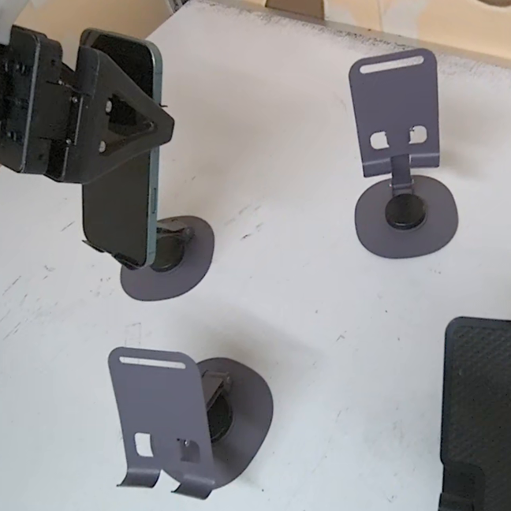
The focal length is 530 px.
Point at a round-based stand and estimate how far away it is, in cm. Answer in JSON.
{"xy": [434, 217], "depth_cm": 42.8}
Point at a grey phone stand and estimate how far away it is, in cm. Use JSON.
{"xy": [197, 411], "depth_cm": 29.7}
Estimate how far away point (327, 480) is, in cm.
33.0
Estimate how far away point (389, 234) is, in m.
0.426
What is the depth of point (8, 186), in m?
0.556
